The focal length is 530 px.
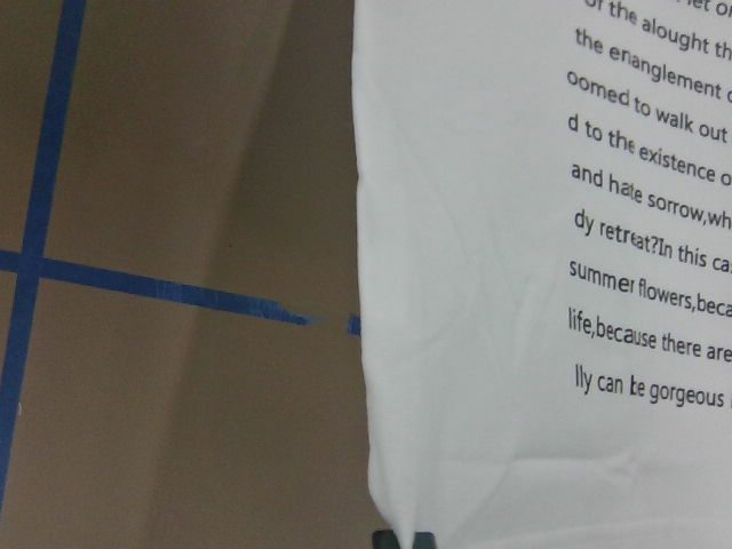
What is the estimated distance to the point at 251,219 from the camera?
10.79 inches

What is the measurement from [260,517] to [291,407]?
6.5 centimetres

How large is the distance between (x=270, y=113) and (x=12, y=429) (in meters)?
0.20

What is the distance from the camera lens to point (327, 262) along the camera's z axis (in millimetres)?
283

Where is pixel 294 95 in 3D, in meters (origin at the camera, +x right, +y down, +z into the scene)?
(-0.036, -0.092, 0.268)

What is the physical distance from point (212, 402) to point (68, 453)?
7.7cm

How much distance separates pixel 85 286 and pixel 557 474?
9.21 inches

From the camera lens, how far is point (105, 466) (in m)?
0.28

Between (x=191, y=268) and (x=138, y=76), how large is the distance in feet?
0.32

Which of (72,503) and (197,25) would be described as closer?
(197,25)

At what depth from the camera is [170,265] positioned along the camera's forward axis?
27.1 centimetres

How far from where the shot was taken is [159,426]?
279 mm

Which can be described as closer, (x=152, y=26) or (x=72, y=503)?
(x=152, y=26)

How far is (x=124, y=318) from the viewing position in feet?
0.88

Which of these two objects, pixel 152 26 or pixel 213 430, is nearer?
pixel 152 26

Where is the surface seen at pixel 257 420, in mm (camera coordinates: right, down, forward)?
(-59, 77, 287)

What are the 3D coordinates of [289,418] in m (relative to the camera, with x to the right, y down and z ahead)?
(-0.042, 0.077, 0.290)

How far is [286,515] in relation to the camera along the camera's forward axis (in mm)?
297

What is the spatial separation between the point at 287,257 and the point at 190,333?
6.3 cm

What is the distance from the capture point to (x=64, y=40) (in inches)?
9.84

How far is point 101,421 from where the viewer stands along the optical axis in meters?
0.27
